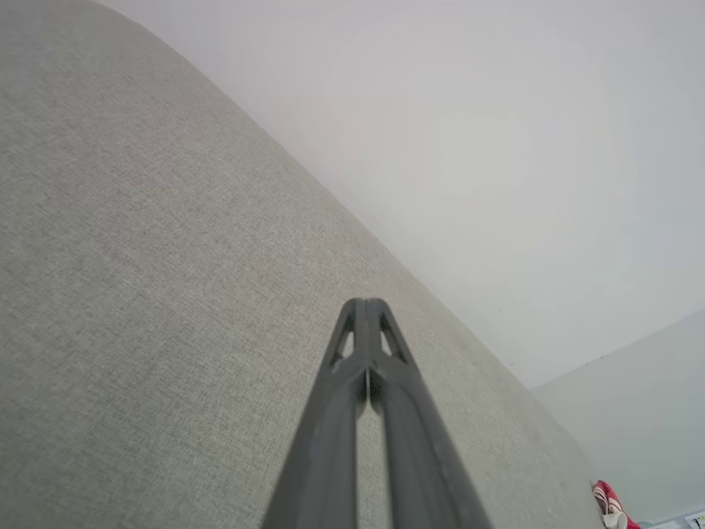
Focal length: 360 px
So is the spot at pixel (x=490, y=251) further from the camera than 290 millimeters, would you say?
Yes.
Now find how far the spot at pixel (x=277, y=447) is from the spot at pixel (x=490, y=251). Reply in plain English.
Estimated: 565 millimeters.
Quick check: how far is the spot at pixel (x=222, y=51) from the spot at pixel (x=298, y=224)? Reply in plain English.
Just about 349 millimeters.
Quick one: depth of the spot at pixel (x=222, y=51)? Reply in plain English.
515 millimeters, roughly.
what is distance of the spot at pixel (x=298, y=224) to the camera
Reply in plain English.
Close to 343 millimeters.
